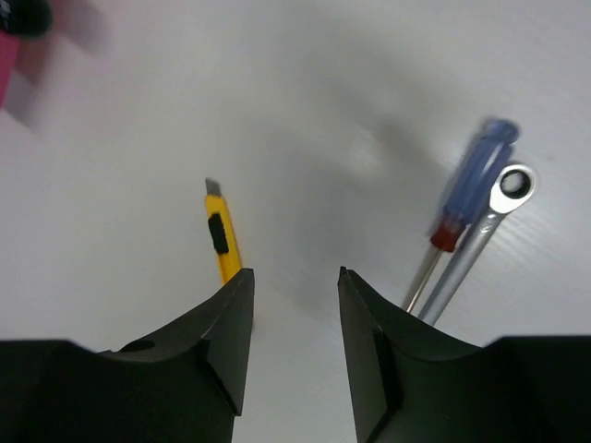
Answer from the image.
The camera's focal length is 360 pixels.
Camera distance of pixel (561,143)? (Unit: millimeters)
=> 186 millimeters
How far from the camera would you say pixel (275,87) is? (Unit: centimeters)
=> 21.8 centimeters
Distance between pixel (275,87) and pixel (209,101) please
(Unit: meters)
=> 0.045 meters
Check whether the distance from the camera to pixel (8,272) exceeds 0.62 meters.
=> no
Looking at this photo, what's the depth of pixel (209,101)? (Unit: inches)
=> 9.1 inches
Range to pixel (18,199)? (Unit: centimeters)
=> 29.1 centimeters
